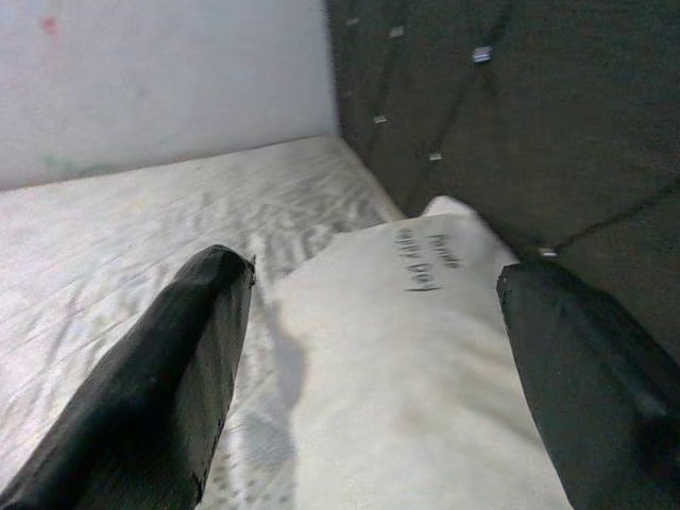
* **depth at the pillow at 414,362:** 38.5 centimetres
* **range to the spot at 522,160:** 48.6 centimetres
* **distance camera to the spot at 253,242:** 90.1 centimetres
* **farther from camera (the spot at 213,405 vs the spot at 435,190):** the spot at 435,190
* **the spot at 198,270 depth:** 8.7 centimetres
* **the spot at 284,184 distance from viewpoint:** 110.8 centimetres
* **real distance the spot at 514,414 to the pillow at 414,362:** 9.0 centimetres
* **3D dist the spot at 198,270 to the spot at 253,242:** 82.8 centimetres
